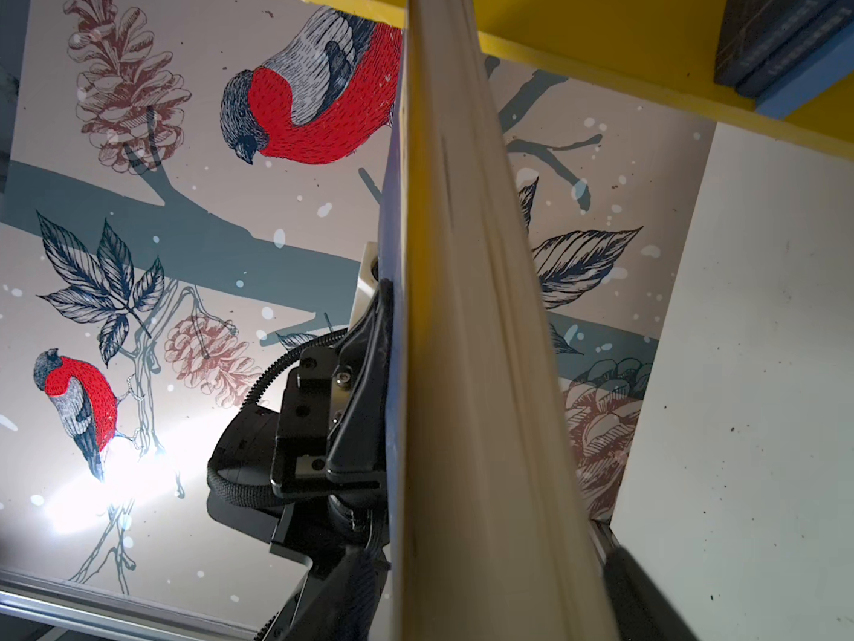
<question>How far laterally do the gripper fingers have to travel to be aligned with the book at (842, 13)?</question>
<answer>0.106 m right.</answer>
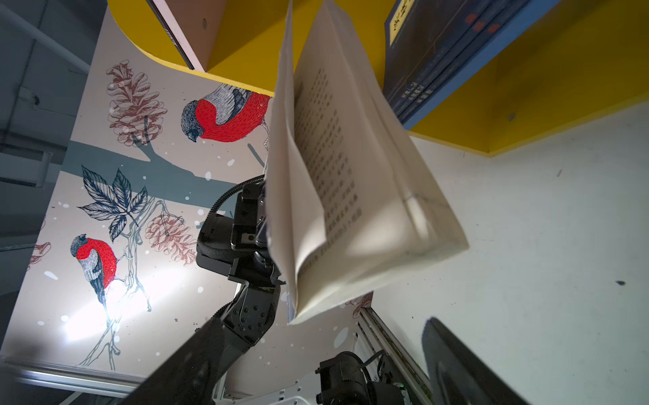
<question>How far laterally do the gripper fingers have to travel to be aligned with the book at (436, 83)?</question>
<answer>0.110 m right.</answer>
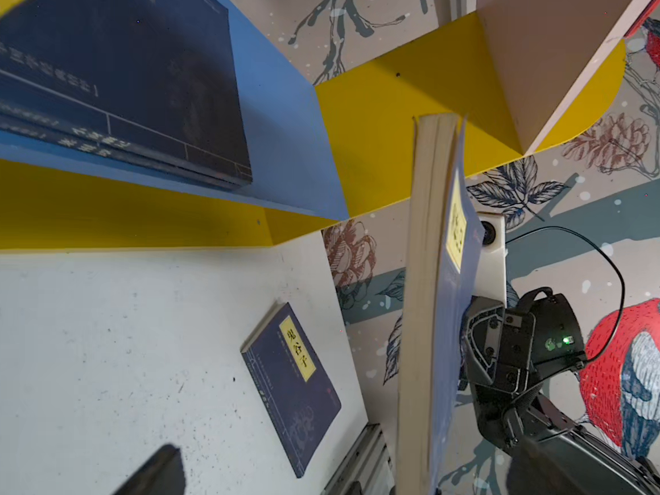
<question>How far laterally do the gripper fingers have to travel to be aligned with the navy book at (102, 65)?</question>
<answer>0.106 m left.</answer>
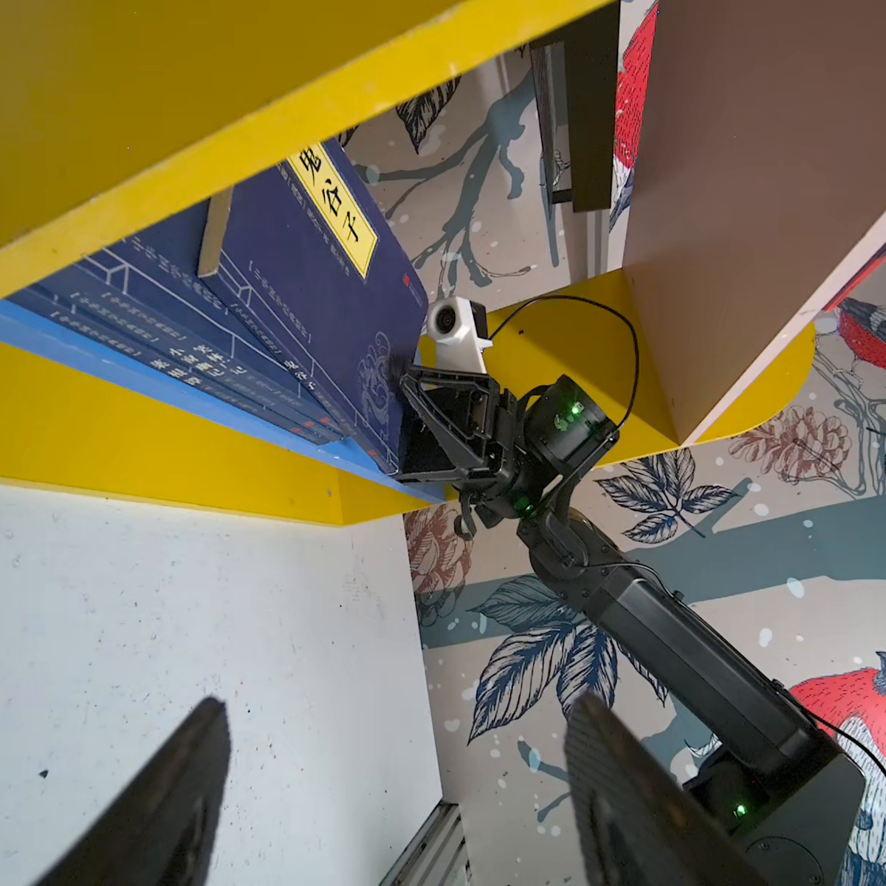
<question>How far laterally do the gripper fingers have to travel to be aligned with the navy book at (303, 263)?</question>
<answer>0.041 m left.</answer>
